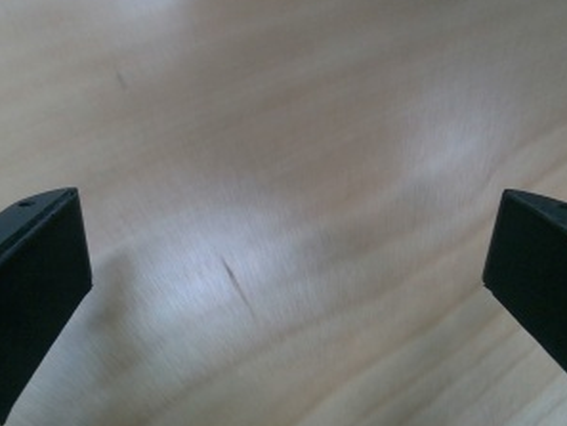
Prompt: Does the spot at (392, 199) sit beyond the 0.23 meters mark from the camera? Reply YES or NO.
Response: NO

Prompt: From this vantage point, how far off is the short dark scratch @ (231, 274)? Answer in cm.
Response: 10.9 centimeters, roughly.

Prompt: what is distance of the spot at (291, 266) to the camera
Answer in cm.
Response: The spot at (291, 266) sits about 11.2 centimeters away.

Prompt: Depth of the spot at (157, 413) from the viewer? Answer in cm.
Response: 9.5 centimeters or so.

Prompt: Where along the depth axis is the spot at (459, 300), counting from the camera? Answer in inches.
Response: Estimated at 4.5 inches.

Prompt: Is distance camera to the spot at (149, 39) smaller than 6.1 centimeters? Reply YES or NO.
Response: NO

